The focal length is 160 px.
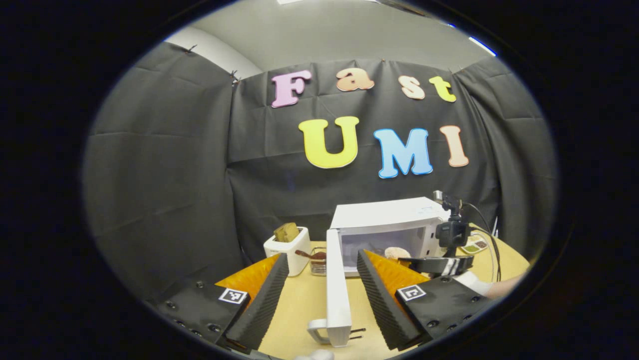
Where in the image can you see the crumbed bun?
(397, 252)

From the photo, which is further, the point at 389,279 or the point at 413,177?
the point at 413,177

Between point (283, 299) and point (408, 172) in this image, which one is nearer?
point (283, 299)

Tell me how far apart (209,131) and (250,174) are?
40.3 cm

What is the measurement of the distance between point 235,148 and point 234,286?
0.972m

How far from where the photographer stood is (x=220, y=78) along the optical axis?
0.763 meters

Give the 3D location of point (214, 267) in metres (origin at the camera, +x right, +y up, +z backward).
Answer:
(-0.610, -0.562, -0.651)

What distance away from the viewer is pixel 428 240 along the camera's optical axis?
411 millimetres

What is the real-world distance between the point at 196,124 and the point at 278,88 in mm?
642

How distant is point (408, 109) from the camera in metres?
0.832

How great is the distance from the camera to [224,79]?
794 millimetres

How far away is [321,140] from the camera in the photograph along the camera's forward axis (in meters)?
0.891

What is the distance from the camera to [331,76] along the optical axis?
36.20 inches

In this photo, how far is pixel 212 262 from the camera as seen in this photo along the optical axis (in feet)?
2.138

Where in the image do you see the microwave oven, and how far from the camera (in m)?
(386, 225), 0.425 m

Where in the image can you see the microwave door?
(335, 285)

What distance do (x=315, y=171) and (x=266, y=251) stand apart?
53.9cm

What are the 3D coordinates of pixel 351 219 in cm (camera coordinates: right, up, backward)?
(10.8, -14.3, -52.1)

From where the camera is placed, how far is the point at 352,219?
0.526 metres

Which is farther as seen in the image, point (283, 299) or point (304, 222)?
point (304, 222)

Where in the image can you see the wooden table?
[299, 305]

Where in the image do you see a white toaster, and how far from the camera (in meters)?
(286, 249), 0.520 meters
